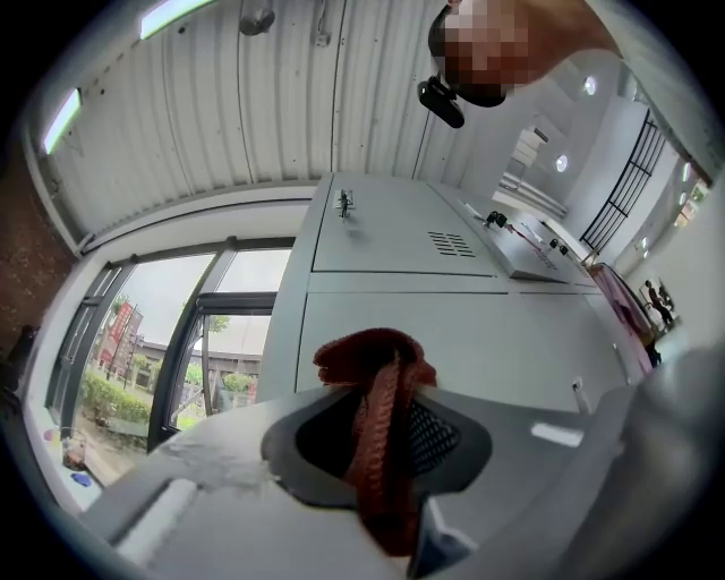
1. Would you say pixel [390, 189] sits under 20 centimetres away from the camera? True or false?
false
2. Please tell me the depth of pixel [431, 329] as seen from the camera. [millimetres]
~154 millimetres
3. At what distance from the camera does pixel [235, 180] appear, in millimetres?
~1138 millimetres
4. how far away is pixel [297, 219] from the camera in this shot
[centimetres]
~129.1 centimetres
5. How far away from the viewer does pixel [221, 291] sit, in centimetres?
~101.0 centimetres
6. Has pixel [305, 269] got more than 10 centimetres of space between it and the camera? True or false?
true
